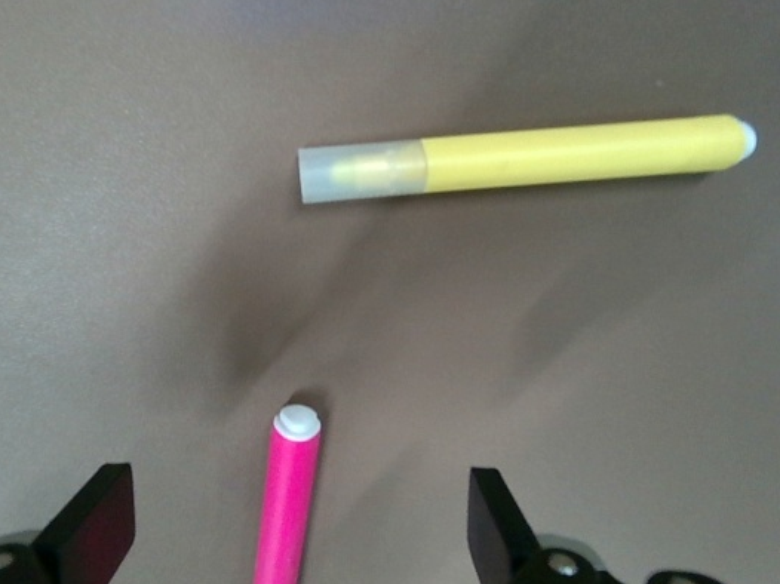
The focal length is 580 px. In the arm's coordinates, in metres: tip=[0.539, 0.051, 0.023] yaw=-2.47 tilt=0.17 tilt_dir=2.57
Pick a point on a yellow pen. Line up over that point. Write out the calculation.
Yellow pen: pixel (699, 144)
Where the gripper would land: (306, 446)
Gap right in the image ≈ 0.116 m
Gap up in the image ≈ 0.092 m
Image right, in the arm's axes = (cos(yaw), sin(yaw)) = (cos(-2.47), sin(-2.47)) = (-0.783, -0.622)
Image up, in the arm's axes = (-sin(yaw), cos(yaw)) = (0.622, -0.783)
Move = gap right × image right + gap up × image up = 0.116 × (-0.783, -0.622) + 0.092 × (0.622, -0.783) = (-0.034, -0.144) m
Target = tip + move = (0.539, 0.051) + (-0.034, -0.144) = (0.505, -0.093) m
Length of the move = √((-0.034)² + (-0.144)²) = 0.148 m
Lined up before moving (within 0.02 m)? 0.148 ≥ 0.02, so no
